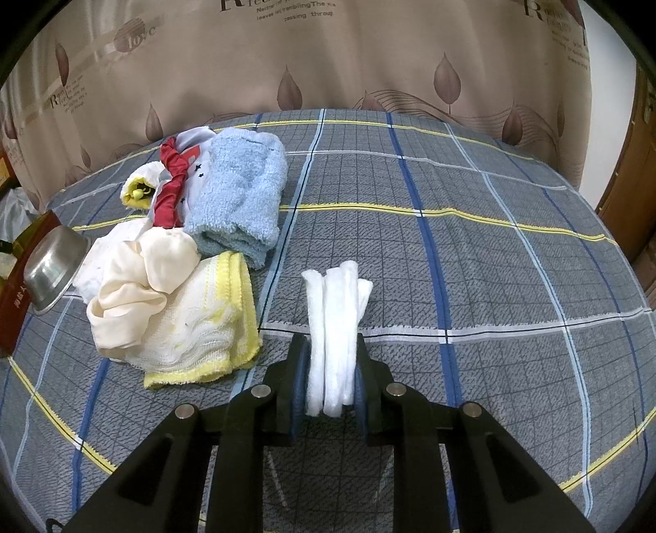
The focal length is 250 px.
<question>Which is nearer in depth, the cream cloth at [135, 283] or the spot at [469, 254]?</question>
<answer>cream cloth at [135, 283]</answer>
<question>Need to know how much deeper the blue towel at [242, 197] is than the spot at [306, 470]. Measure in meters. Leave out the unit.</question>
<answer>0.057</answer>
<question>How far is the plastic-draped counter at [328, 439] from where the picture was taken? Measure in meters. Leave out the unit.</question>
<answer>Plastic-draped counter not found</answer>
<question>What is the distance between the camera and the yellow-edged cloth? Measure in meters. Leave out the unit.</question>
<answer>0.100</answer>
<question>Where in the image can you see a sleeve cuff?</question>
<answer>No sleeve cuff in view</answer>
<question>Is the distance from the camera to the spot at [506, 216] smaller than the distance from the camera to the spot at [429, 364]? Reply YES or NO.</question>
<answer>NO</answer>
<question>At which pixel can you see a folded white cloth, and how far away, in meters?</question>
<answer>[333, 320], 0.108 m</answer>
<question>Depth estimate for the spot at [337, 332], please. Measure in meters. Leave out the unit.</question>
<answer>0.105</answer>
